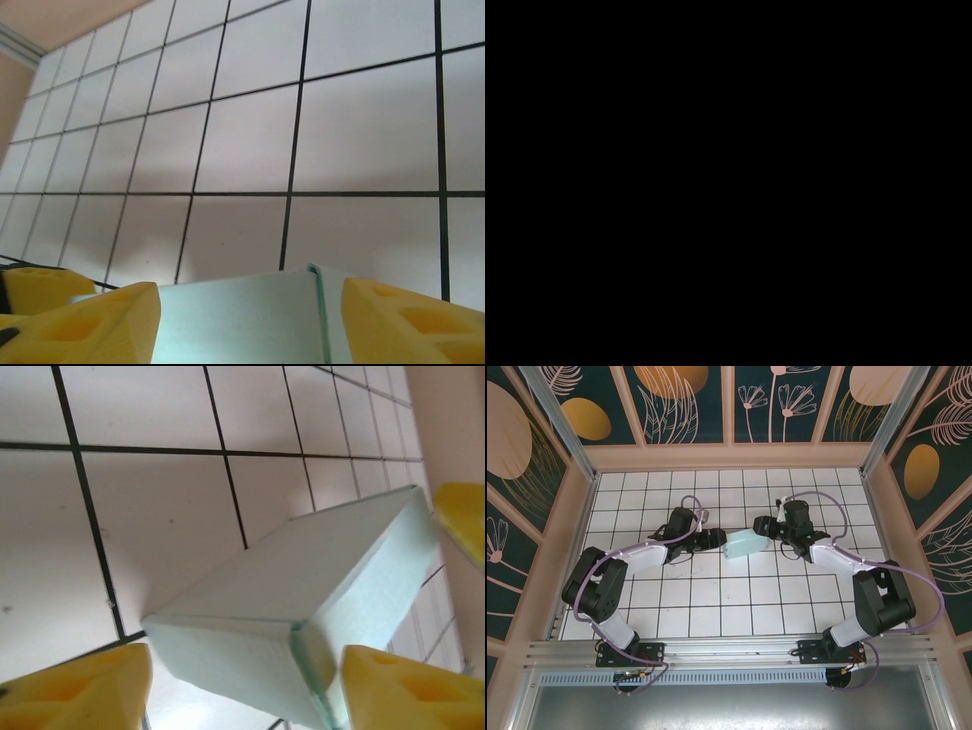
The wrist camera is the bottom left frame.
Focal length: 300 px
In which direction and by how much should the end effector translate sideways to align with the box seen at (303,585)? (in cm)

Probably 2.3 centimetres to the right.

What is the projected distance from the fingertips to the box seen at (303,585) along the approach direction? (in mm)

Around 31 millimetres forward.

